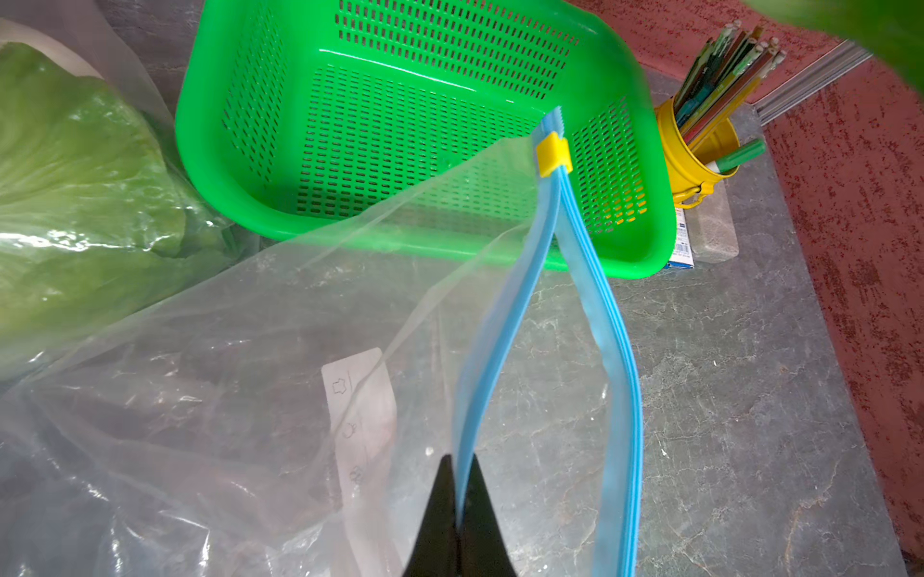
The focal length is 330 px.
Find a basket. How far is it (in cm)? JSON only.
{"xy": [607, 60], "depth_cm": 34.6}
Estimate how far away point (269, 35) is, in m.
0.256
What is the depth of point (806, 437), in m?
0.427
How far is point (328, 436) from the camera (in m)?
0.245
